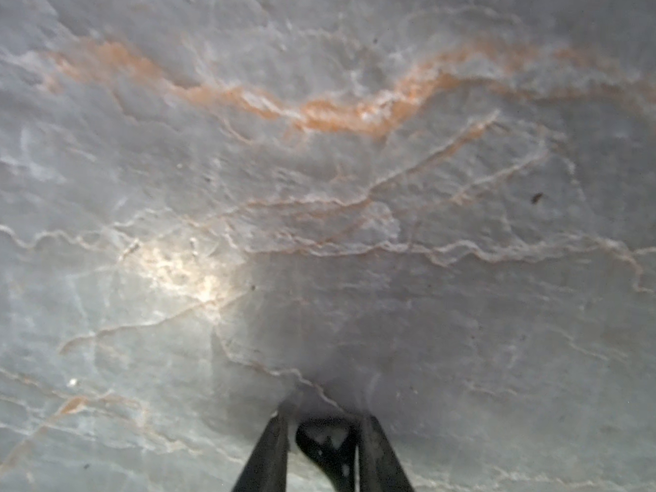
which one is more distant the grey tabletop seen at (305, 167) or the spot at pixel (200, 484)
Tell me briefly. The spot at pixel (200, 484) is deeper.
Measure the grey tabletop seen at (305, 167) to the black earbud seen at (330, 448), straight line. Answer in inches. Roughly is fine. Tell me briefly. That's roughly 3 inches.
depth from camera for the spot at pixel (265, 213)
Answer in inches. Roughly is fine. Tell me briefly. It's 3 inches away.
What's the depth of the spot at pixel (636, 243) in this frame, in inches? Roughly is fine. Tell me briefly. 3 inches, roughly.
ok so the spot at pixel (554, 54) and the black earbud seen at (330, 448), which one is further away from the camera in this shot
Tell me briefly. The farther one is the black earbud seen at (330, 448).
